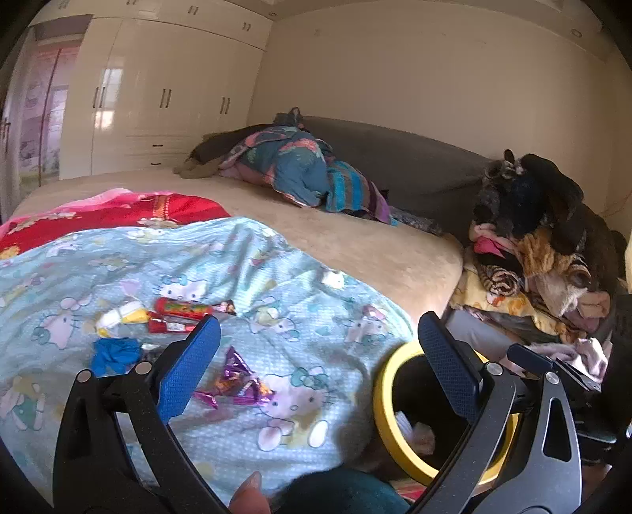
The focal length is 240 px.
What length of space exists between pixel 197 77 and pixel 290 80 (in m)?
1.10

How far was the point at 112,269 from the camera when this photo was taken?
1.126ft

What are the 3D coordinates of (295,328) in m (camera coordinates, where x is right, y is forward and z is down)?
(-0.033, 0.385, 0.125)

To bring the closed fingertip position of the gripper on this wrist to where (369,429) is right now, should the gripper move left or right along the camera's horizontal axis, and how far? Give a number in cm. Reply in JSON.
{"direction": "right", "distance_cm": 6.9}

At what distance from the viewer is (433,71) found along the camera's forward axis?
56.14 inches

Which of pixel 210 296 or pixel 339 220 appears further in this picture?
pixel 339 220

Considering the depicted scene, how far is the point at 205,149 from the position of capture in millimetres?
1442

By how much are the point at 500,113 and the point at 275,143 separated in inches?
66.04

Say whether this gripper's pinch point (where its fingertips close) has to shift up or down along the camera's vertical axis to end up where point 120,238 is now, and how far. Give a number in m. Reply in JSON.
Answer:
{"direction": "up", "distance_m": 0.065}

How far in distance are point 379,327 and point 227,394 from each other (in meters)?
0.27

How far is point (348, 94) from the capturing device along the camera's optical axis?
1934 millimetres

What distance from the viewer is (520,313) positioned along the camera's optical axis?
74.7cm

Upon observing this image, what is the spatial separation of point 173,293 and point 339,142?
5.982 feet

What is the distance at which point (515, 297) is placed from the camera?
0.78 m

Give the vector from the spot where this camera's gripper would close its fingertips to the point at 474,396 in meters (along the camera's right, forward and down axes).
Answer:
(0.053, -0.074, 0.013)

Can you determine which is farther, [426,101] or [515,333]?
[426,101]

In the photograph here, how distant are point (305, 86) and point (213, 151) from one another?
1.47 meters

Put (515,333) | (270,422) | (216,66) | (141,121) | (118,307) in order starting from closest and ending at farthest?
1. (270,422)
2. (118,307)
3. (515,333)
4. (141,121)
5. (216,66)

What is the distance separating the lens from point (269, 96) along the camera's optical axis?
2.54 m

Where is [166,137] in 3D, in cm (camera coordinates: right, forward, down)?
(-166.6, 211.0, -127.1)

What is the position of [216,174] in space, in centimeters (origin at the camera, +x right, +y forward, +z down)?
(-70.3, 156.3, -54.4)

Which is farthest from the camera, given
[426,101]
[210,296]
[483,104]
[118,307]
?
[426,101]

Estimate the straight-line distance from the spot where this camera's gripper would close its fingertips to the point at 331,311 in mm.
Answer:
310

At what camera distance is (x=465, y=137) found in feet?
4.69

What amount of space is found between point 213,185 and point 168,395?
1.42m

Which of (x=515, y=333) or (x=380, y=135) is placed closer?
(x=515, y=333)

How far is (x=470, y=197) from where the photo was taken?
130.7 cm
